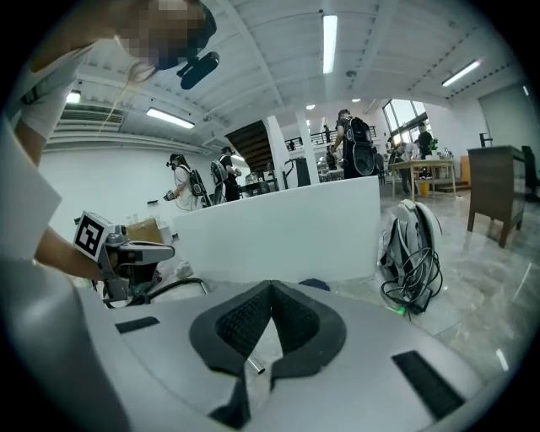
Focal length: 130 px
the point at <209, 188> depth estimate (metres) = 4.393
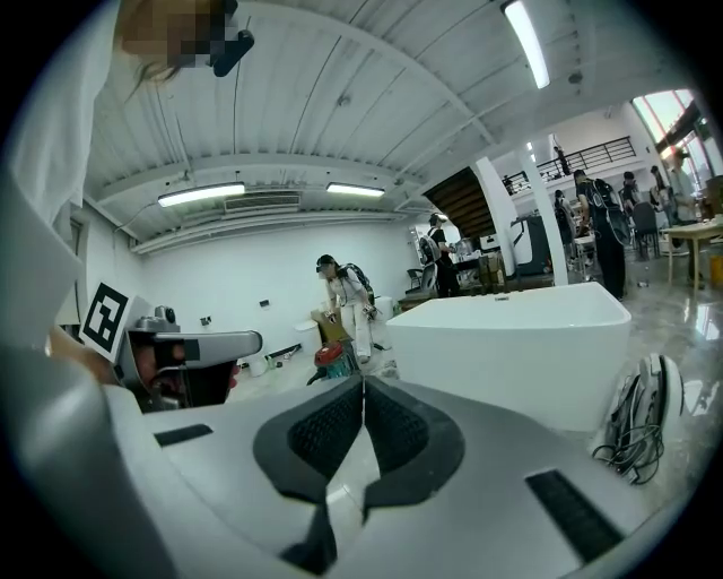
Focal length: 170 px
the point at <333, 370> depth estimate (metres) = 1.430
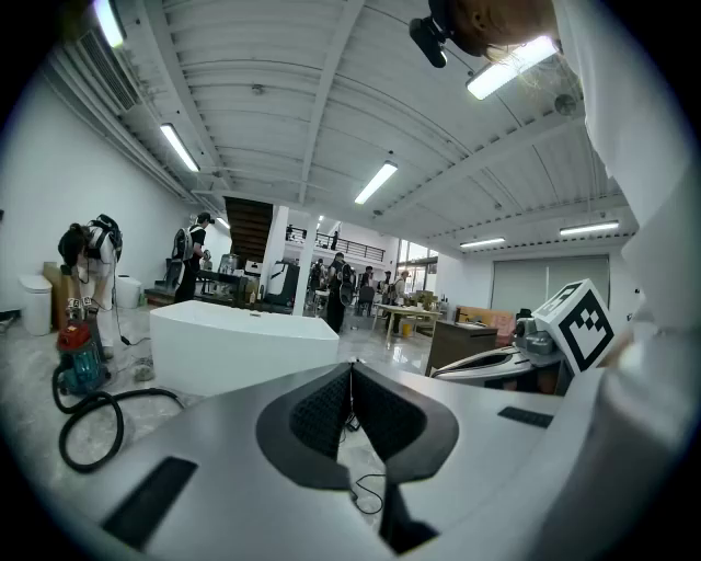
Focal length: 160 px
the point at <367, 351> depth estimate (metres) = 2.646
